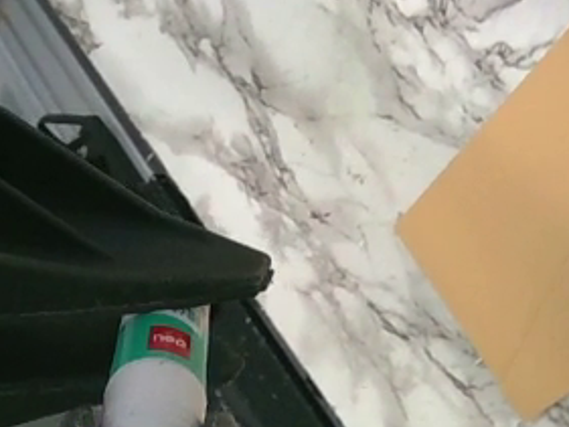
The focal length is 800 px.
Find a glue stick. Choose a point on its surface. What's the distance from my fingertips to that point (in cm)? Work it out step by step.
Where the fingertips would meet: at (165, 425), depth ≈ 14.9 cm
Glue stick: at (156, 397), depth ≈ 14.4 cm
Forward = object depth - fingertip depth = 14.4 - 14.9 = -0.5 cm
Right of the fingertips ≈ -0.1 cm
Down from the fingertips ≈ -0.6 cm
Straight-line distance = sqrt(forward^2 + right^2 + down^2) = sqrt((-0.5)^2 + (-0.1)^2 + (-0.6)^2) = 0.8 cm
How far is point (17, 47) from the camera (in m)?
0.70
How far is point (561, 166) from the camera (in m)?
0.31
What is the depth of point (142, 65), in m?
0.55
